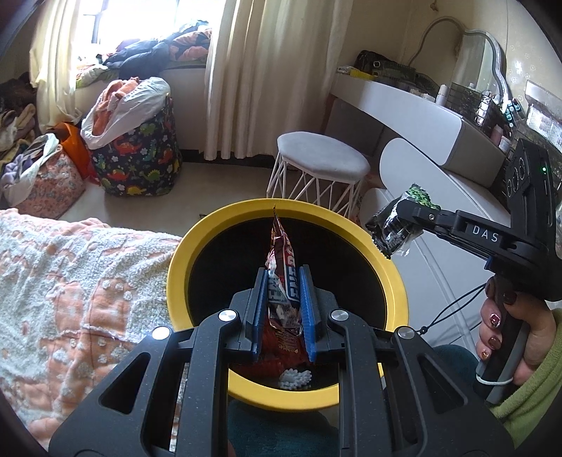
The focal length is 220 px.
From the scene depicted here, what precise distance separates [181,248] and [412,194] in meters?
0.25

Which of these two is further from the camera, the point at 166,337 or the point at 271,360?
the point at 271,360

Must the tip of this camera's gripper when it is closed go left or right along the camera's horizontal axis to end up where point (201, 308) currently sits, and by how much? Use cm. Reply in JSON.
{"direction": "left", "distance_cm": 8.4}

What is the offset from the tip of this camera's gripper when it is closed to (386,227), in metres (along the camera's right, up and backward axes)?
(0.105, 0.032, -0.066)

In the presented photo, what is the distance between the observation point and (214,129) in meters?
1.06

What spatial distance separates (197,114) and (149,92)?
386mm

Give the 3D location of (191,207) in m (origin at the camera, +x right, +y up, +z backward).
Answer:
(-0.458, 0.083, -1.050)

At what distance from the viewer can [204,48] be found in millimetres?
865

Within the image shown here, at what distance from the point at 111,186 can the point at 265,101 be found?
0.97m

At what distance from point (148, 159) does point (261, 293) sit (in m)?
1.06

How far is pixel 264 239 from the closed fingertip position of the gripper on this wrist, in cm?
19.4

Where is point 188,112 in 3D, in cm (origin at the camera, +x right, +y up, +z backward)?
(-54.7, 66.1, -107.7)

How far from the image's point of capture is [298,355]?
308mm

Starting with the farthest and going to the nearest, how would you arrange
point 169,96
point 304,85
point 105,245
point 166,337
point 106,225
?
point 304,85
point 169,96
point 106,225
point 105,245
point 166,337

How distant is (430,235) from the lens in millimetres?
445

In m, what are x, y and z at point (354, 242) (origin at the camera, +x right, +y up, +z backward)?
(0.108, -0.027, -0.302)

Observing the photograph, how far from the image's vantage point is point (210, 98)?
0.94 metres

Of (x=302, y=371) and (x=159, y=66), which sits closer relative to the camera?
(x=302, y=371)

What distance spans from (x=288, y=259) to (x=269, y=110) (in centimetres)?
119.6

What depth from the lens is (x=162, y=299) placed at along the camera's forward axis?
0.20 metres

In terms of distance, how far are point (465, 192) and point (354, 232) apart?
1.046 feet

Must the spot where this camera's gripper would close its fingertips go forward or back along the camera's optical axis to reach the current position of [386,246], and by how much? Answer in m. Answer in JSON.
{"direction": "forward", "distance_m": 0.065}

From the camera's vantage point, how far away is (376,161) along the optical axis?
1.29 m

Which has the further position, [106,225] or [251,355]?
[106,225]

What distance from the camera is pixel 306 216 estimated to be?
0.32m

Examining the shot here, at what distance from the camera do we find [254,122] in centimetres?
111.7

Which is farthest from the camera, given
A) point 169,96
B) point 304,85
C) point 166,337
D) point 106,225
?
point 304,85
